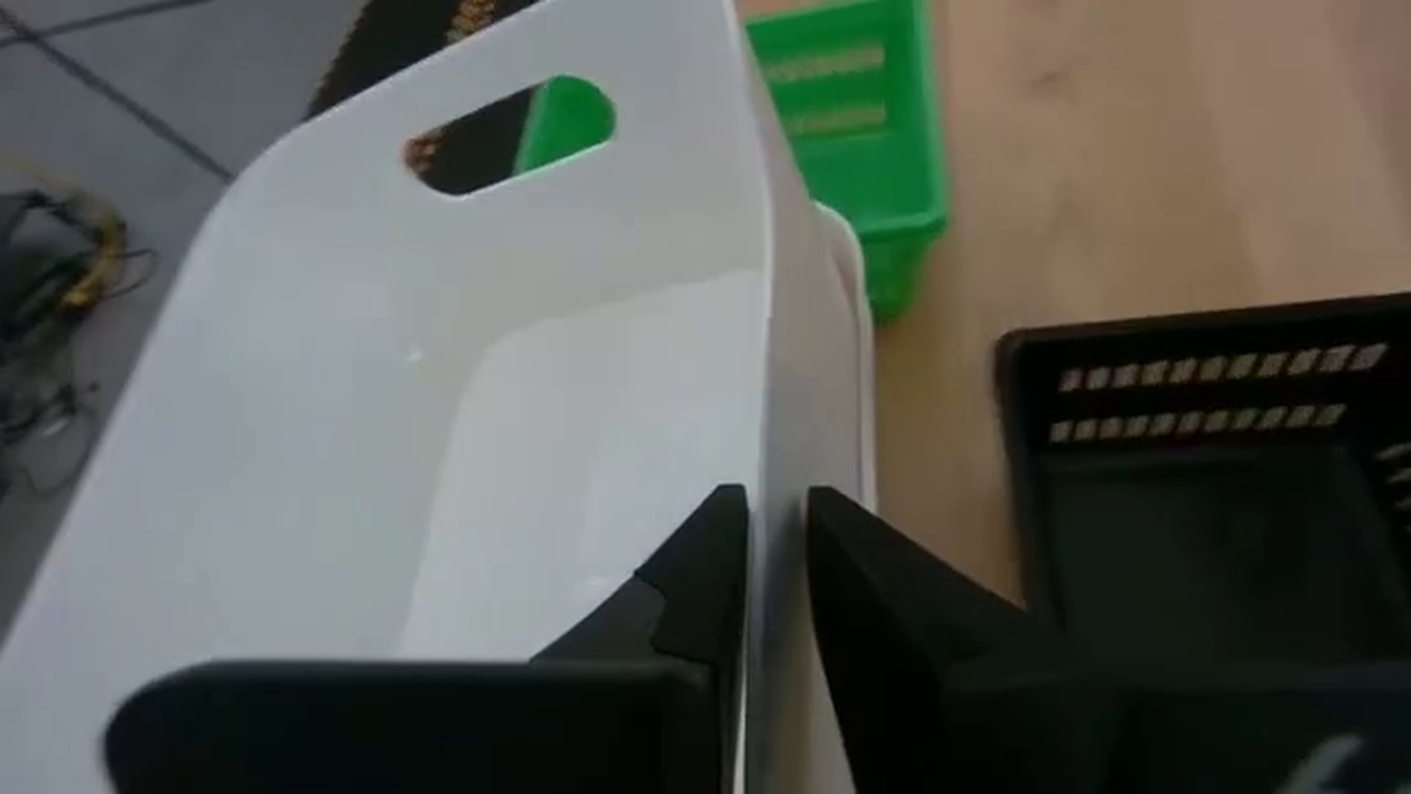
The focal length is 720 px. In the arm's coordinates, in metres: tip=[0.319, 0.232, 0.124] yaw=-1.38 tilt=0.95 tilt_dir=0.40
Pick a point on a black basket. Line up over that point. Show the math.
Black basket: pixel (1207, 428)
Going straight down, the gripper lands at: (777, 527)
Gap right in the picture: about 0.110 m
Gap up in the picture: about 0.066 m
Picture right, in the arm's axes = (cos(yaw), sin(yaw)) = (cos(-1.38), sin(-1.38)) = (0.190, -0.982)
Picture up, in the arm's axes = (-sin(yaw), cos(yaw)) = (0.982, 0.190)
Move = gap right * picture right + gap up * picture up = 0.110 * (0.190, -0.982) + 0.066 * (0.982, 0.190) = (0.086, -0.095) m
Target = tip + move = (0.319, 0.232) + (0.086, -0.095) = (0.405, 0.137) m
Distance to move = sqrt(0.086^2 + (-0.095)^2) = 0.128 m
Lined up before moving (within 0.02 m)? 0.128 >= 0.02, so no
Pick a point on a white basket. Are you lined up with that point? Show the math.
White basket: pixel (457, 382)
Going straight down, the gripper lands at: (777, 527)
Gap right in the picture: about -0.122 m
Gap up in the picture: about 0.096 m
Picture right, in the arm's axes = (cos(yaw), sin(yaw)) = (cos(-1.38), sin(-1.38)) = (0.190, -0.982)
Picture up, in the arm's axes = (-sin(yaw), cos(yaw)) = (0.982, 0.190)
Move = gap right * picture right + gap up * picture up = -0.122 * (0.190, -0.982) + 0.096 * (0.982, 0.190) = (0.071, 0.138) m
Target = tip + move = (0.319, 0.232) + (0.071, 0.138) = (0.390, 0.370) m
Distance to move = sqrt(0.071^2 + 0.138^2) = 0.155 m
Lined up (within 0.02 m)? 0.155 >= 0.02, so no
